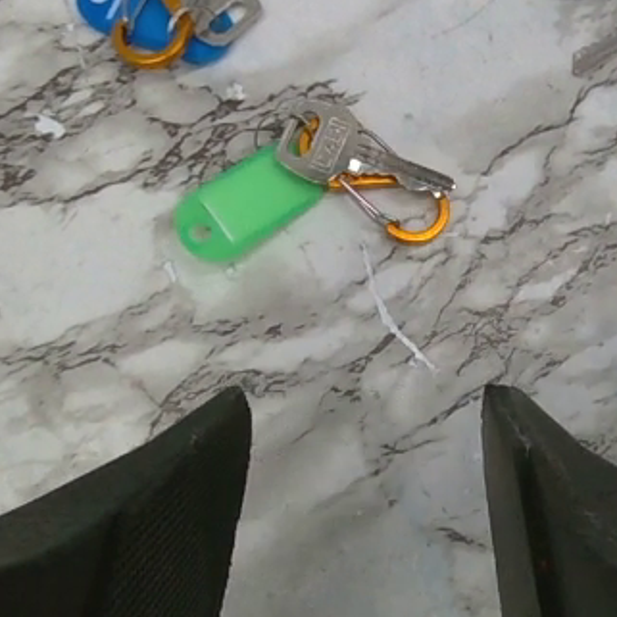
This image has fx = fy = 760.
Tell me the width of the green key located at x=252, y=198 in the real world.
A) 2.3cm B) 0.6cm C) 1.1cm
A)
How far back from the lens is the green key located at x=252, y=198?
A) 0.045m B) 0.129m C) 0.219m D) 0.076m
C)
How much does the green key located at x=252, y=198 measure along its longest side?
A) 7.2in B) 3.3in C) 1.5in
C)
